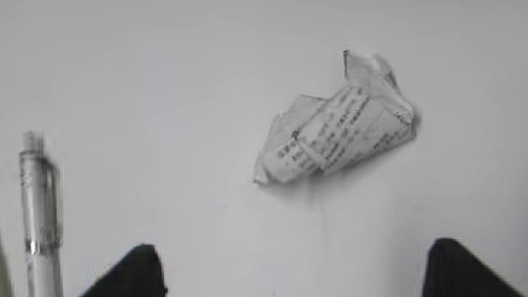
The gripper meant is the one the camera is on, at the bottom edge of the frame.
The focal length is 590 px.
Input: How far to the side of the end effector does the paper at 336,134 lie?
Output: right: 0.7 inches
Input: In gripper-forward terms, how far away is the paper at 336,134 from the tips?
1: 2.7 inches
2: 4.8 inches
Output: 2: 4.8 inches
